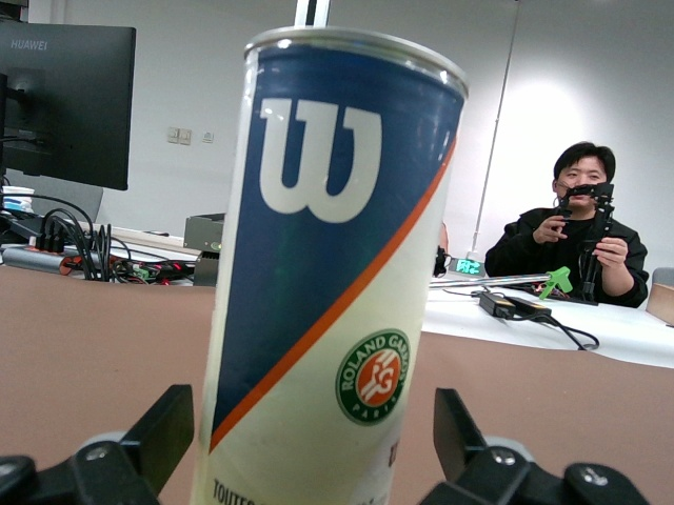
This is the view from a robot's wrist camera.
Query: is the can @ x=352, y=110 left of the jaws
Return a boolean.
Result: False
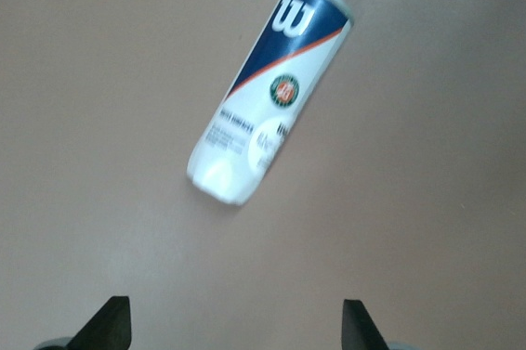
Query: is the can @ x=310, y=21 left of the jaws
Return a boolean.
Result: False
